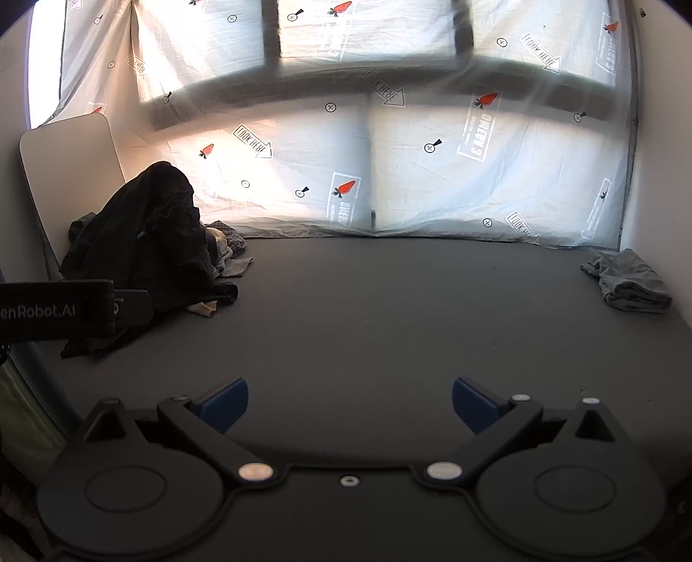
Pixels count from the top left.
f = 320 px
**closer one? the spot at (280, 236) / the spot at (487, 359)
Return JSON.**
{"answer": "spot at (487, 359)"}

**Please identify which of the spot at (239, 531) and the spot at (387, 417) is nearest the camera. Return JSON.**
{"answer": "spot at (239, 531)"}

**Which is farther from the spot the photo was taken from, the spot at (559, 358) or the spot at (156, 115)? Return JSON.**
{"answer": "spot at (156, 115)"}

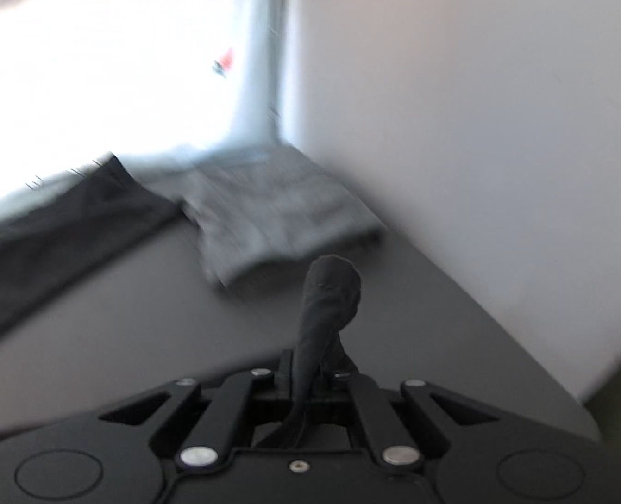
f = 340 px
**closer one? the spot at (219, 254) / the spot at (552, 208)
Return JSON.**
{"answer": "spot at (552, 208)"}

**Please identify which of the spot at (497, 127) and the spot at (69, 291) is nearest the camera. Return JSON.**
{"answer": "spot at (497, 127)"}

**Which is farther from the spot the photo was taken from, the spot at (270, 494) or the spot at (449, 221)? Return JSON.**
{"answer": "spot at (449, 221)"}

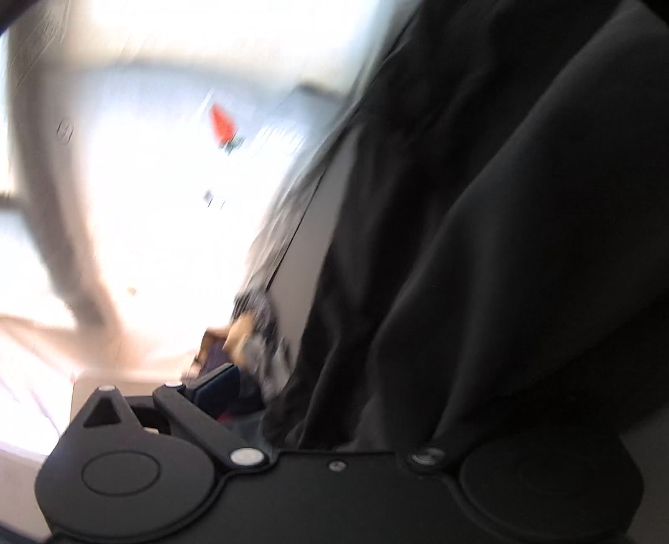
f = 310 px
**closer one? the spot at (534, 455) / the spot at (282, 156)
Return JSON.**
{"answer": "spot at (534, 455)"}

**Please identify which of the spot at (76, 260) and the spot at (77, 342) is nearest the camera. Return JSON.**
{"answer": "spot at (76, 260)"}

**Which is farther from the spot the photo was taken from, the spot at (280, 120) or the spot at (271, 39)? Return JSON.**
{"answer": "spot at (280, 120)"}

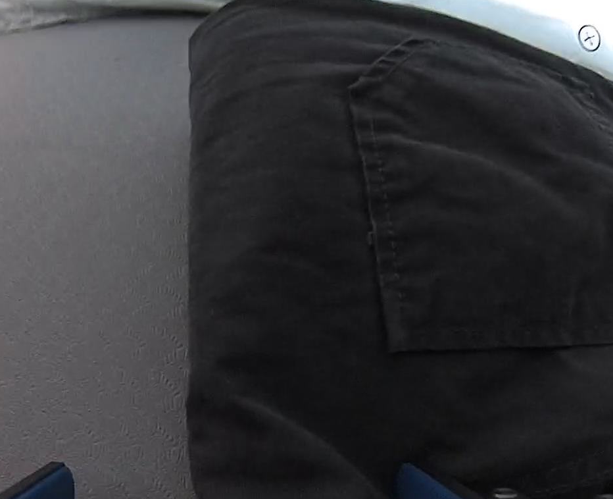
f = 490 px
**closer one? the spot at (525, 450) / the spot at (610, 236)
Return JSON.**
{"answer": "spot at (525, 450)"}

